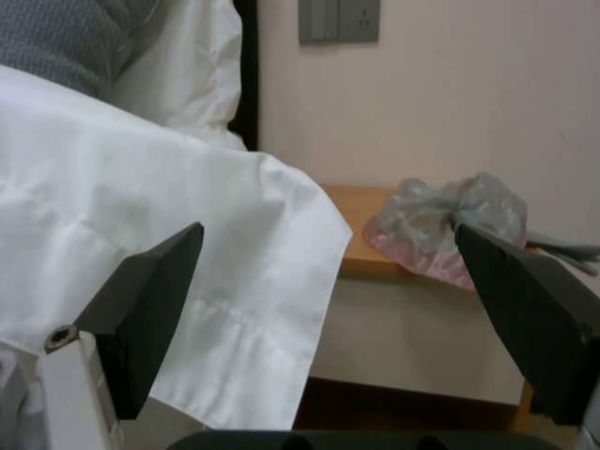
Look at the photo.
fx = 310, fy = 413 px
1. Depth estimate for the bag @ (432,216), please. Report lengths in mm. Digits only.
409
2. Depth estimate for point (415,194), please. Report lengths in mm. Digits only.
450
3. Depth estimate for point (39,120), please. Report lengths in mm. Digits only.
147
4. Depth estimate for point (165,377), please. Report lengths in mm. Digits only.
158
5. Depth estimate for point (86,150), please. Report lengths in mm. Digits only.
148
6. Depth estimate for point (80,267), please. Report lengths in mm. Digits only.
139
